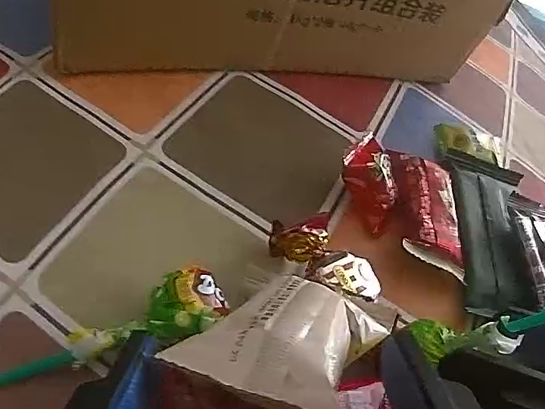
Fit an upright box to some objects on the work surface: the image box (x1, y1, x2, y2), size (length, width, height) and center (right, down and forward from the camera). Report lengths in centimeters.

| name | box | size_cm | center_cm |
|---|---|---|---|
| red snack packet | [342, 134, 397, 236] | [2.8, 1.8, 2.5] | [4.0, -0.7, 18.5] |

